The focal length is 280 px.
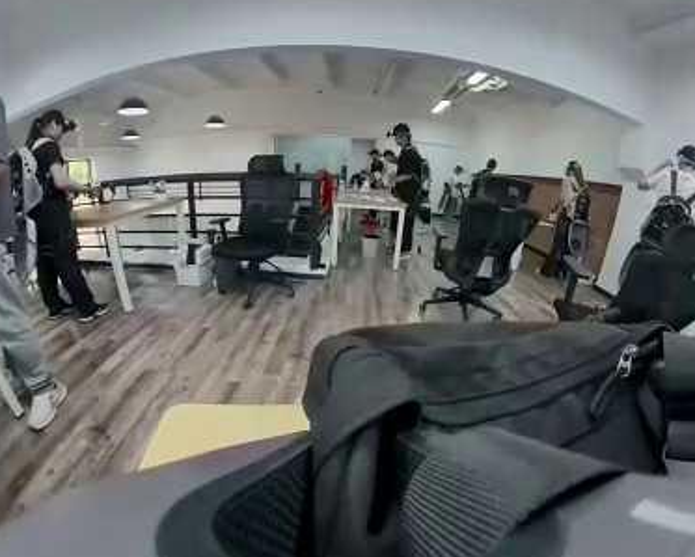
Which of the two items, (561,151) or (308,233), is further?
(561,151)

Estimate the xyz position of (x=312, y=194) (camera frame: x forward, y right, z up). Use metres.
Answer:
(2.584, -0.333, 0.788)

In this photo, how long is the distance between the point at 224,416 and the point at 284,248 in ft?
6.63

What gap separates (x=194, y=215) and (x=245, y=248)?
1.02 meters

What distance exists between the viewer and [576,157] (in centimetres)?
332.6

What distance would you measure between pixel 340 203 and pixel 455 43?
6.078 ft

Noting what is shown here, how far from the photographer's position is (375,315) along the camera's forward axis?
2117mm

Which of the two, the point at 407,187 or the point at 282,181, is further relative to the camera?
the point at 407,187

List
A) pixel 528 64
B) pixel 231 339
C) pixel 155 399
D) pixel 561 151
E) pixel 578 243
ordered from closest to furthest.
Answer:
pixel 155 399 → pixel 231 339 → pixel 528 64 → pixel 578 243 → pixel 561 151

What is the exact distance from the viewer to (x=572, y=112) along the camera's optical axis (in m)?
3.26

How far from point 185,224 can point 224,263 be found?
0.78m

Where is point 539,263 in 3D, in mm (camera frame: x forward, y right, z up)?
(4015, 3116, 280)

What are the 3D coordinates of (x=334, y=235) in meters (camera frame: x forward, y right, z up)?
(3.126, -0.148, 0.482)

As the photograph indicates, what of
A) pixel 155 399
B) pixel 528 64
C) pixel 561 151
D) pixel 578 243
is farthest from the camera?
pixel 561 151

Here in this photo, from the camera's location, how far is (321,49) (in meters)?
2.10

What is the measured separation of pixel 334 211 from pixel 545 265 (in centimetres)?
291.3

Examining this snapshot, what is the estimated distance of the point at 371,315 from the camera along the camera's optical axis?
2.11 metres

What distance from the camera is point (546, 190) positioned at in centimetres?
402.4

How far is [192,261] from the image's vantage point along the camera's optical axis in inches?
92.68

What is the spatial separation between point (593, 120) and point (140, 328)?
565.3 centimetres

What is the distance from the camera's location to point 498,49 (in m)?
1.94

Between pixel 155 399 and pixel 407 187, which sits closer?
pixel 155 399

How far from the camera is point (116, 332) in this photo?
1.64 metres
